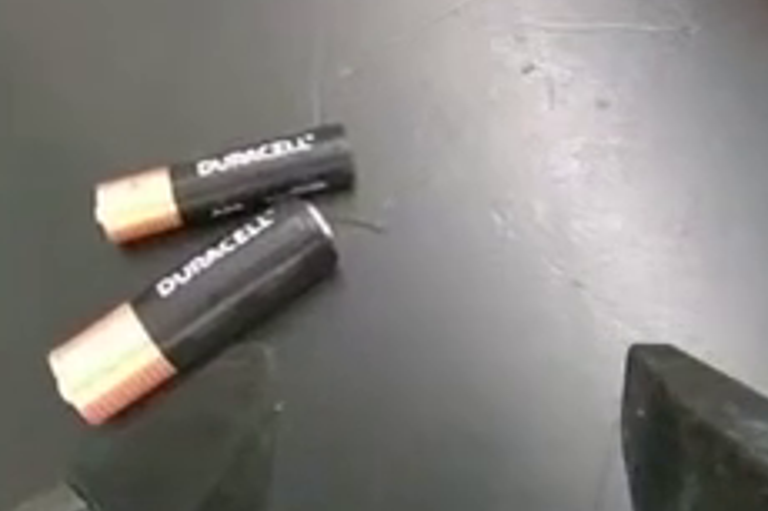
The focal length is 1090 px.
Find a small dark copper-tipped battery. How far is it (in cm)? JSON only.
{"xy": [168, 332], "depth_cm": 17.2}
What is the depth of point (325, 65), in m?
0.19
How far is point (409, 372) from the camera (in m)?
0.18
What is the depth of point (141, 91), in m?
0.19
